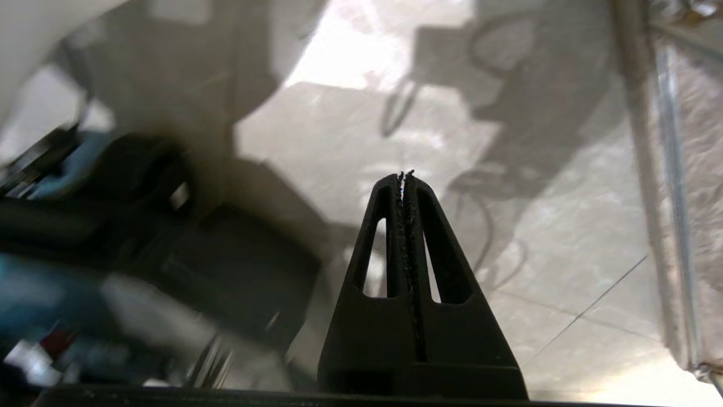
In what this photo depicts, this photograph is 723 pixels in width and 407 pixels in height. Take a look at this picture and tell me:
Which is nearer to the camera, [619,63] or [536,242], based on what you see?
[619,63]

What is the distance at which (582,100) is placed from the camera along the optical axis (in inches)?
15.36

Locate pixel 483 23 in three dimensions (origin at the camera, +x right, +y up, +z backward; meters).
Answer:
(0.117, 0.174, -0.363)

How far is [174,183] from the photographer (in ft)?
1.63

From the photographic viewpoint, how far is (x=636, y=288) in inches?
20.80

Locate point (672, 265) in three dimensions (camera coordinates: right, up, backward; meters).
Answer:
(0.381, -0.076, -0.456)

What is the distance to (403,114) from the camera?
43.1 centimetres

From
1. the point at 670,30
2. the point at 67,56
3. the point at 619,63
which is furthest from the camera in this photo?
the point at 67,56

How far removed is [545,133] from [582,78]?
6.5 cm

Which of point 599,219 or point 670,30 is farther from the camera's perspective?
point 599,219

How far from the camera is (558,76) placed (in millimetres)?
381

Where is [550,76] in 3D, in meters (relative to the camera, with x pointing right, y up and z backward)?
(0.191, 0.129, -0.382)

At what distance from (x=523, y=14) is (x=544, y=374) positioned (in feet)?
2.03

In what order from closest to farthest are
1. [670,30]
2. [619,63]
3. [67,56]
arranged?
[670,30], [619,63], [67,56]

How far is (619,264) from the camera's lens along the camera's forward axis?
50.8cm

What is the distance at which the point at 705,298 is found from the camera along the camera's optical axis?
1.550ft

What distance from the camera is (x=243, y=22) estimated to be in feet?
1.31

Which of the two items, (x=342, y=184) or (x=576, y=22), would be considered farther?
(x=342, y=184)

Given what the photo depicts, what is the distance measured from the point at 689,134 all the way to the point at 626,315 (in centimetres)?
32.6

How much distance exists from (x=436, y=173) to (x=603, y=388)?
557 mm

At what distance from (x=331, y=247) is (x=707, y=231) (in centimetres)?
46.4

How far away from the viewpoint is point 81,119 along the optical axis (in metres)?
0.51

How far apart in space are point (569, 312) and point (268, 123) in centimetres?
52.6
